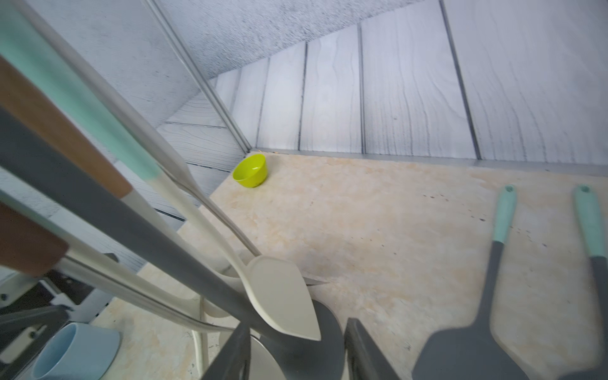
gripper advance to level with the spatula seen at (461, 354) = 78 millimeters
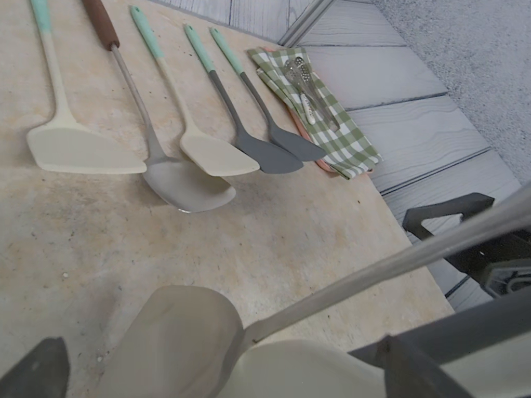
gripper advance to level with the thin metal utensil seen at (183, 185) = 257 millimeters
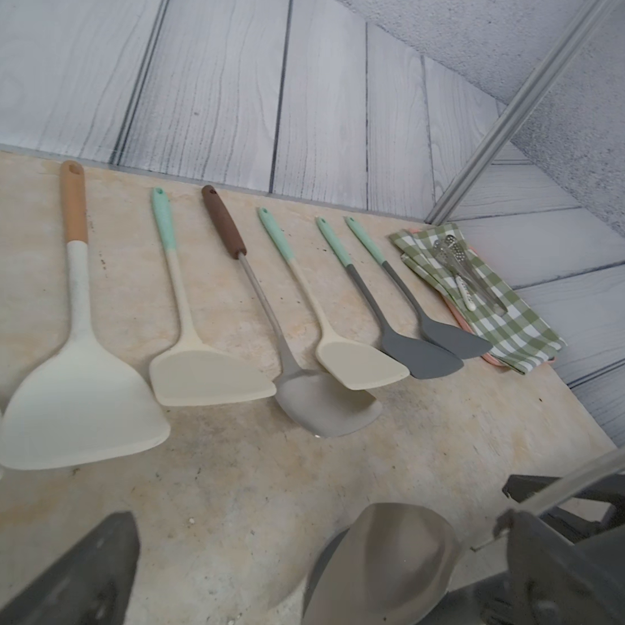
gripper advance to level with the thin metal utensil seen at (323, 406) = 211 millimeters
